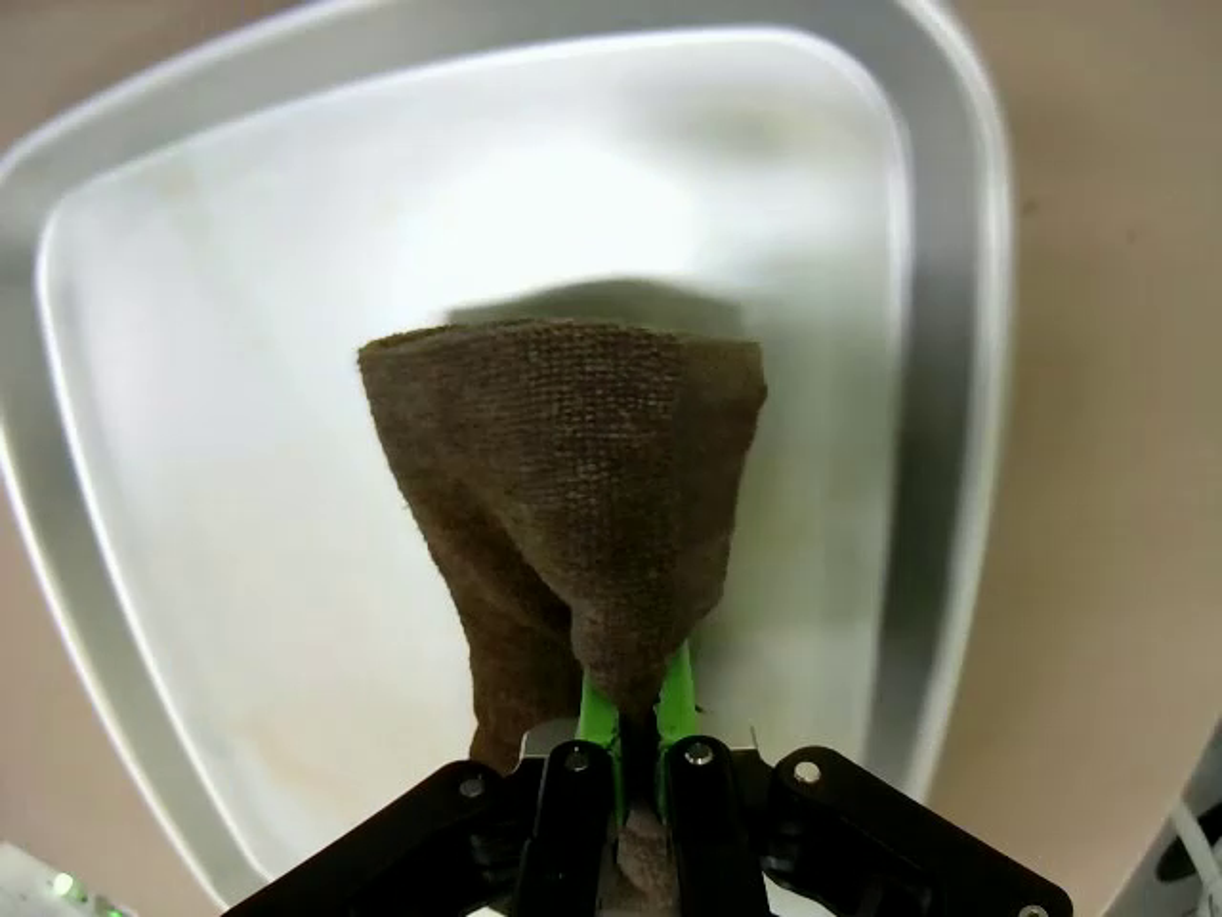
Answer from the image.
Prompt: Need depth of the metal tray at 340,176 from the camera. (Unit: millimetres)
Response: about 153 millimetres

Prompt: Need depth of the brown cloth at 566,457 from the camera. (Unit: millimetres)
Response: about 109 millimetres

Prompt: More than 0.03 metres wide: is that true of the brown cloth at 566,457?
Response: yes

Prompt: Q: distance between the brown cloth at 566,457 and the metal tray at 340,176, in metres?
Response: about 0.102 metres

